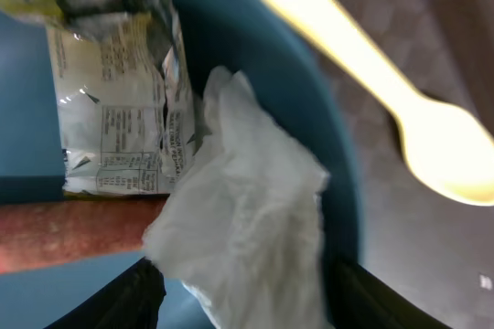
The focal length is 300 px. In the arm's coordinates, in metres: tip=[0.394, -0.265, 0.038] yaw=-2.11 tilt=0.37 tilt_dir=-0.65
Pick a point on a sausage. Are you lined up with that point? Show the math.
Sausage: at (6, 238)
Going straight down, the gripper lands at: (238, 270)
Error right in the picture ~ -0.084 m
Error up in the picture ~ 0.004 m
Picture right, in the arm's axes = (cos(yaw), sin(yaw)) = (cos(-2.11), sin(-2.11)) = (-0.513, -0.858)
Picture up, in the arm's axes = (-sin(yaw), cos(yaw)) = (0.858, -0.513)
Move = error right * picture right + error up * picture up = -0.084 * (-0.513, -0.858) + 0.004 * (0.858, -0.513) = (0.047, 0.070) m
Target = tip + move = (0.394, -0.265) + (0.047, 0.070) = (0.441, -0.195) m
Length of the move = sqrt(0.047**2 + 0.070**2) = 0.084 m
Lined up (within 0.02 m)? 0.084 >= 0.02, so no
